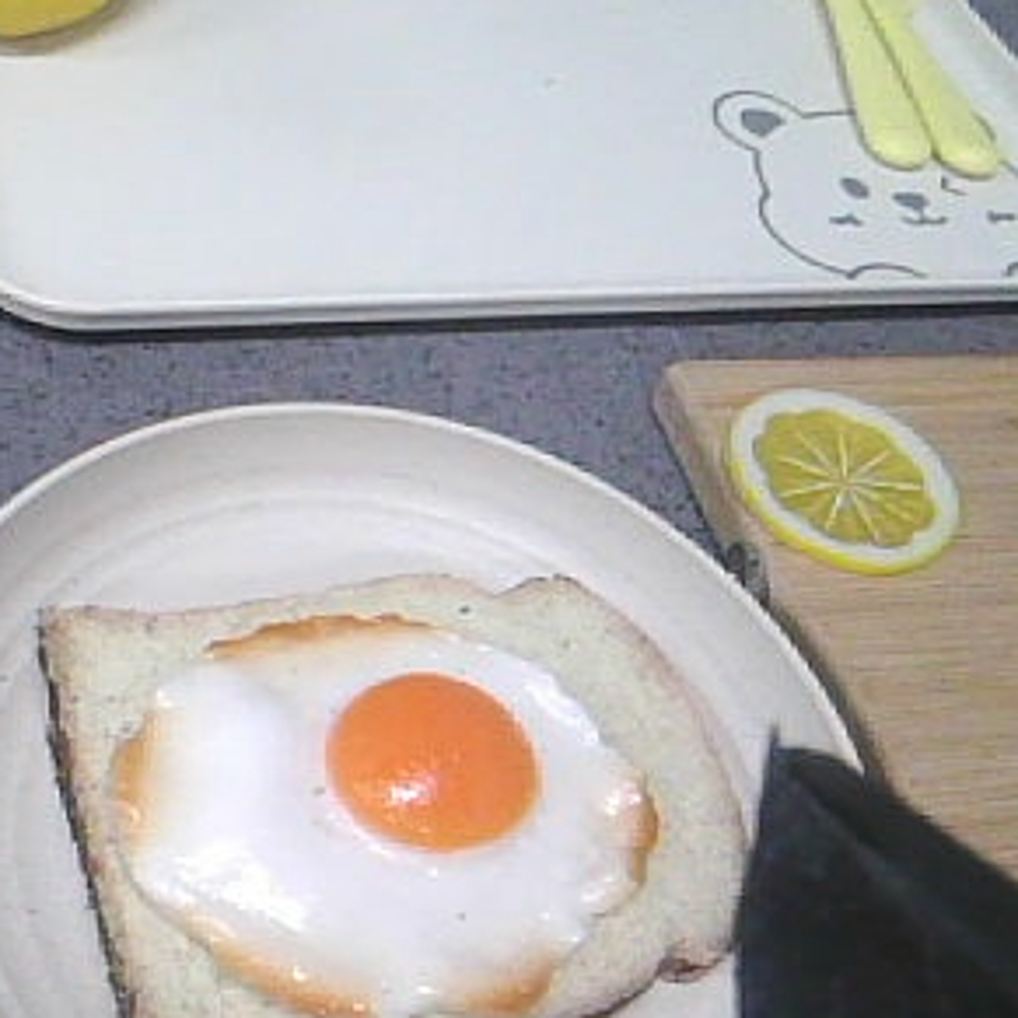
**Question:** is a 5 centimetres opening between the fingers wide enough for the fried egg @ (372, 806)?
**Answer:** no

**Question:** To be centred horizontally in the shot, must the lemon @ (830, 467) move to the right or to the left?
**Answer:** left

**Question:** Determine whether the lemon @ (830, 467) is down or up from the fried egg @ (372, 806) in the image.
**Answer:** up

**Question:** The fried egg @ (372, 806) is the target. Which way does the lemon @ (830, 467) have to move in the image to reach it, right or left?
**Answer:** left

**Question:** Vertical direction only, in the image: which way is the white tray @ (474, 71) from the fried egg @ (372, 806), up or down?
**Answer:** up

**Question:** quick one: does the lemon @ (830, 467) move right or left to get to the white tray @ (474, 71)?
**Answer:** left

